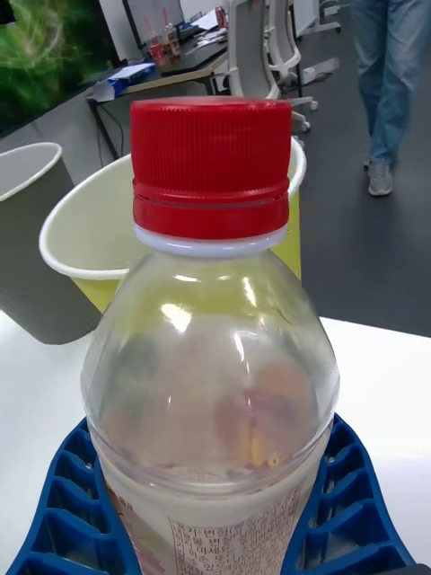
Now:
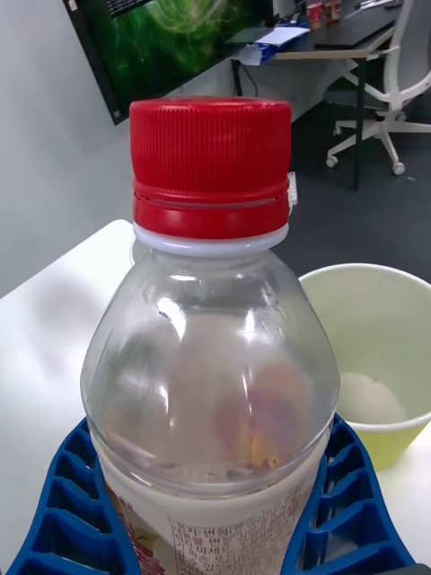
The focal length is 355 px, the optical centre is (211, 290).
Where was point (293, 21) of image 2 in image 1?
[139, 62]
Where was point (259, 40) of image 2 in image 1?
[109, 78]
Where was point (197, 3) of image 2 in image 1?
[31, 40]
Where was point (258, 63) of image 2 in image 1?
[112, 98]
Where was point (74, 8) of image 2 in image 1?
out of view
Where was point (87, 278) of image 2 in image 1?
out of view
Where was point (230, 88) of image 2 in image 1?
[93, 128]
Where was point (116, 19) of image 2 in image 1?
out of view
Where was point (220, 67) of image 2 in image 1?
[77, 109]
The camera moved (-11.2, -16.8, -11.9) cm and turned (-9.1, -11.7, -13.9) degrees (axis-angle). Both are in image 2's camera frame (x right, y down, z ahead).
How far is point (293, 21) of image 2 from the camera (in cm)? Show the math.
Match in image 1: (139, 62)
Lens distortion: too large to triangulate
Depth ≈ 194.9 cm
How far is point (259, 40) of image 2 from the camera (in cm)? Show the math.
Match in image 1: (109, 78)
Lens distortion: small
With the camera's turn undone = (109, 78) rotated by (9.1, 11.7, 13.9) degrees = (241, -12)
Disparity in y = -12 − 40 = -52 px
Pixels from centre = -12 − 290 = -302 px
Depth = (focal length × move down − pixels from centre × move ahead) ÷ disparity = (355 × (-16.8) − (-302) × (-11.9)) ÷ (-52) = (-5964 − 3593.8) ÷ (-52) = -9557.8 ÷ (-52) = 183.8 cm
